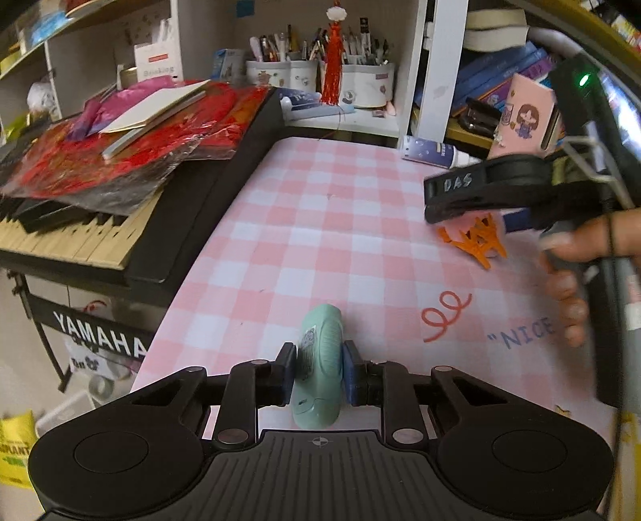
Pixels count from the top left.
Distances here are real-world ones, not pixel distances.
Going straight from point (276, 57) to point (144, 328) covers 658 mm.
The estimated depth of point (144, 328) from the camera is 618 mm.
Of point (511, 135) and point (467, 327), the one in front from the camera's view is point (467, 327).
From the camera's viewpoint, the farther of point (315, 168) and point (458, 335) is point (315, 168).
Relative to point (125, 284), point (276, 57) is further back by 245 mm.
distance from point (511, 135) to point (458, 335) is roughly 270 mm
